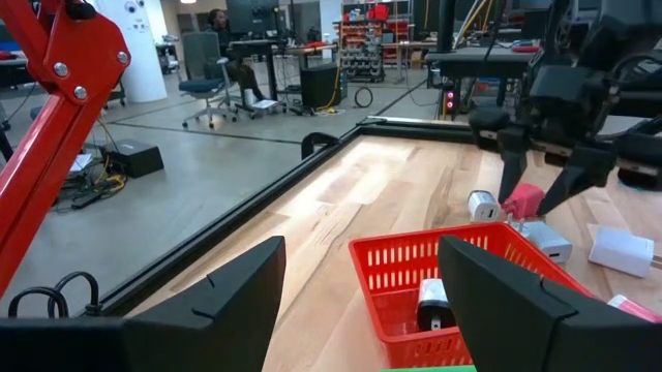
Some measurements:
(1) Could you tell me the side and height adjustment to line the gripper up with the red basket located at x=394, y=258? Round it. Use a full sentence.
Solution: Relative to where the gripper currently aims, the red basket located at x=394, y=258 lies 2 inches right and 4 inches down.
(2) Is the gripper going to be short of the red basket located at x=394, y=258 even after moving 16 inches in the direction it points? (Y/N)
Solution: N
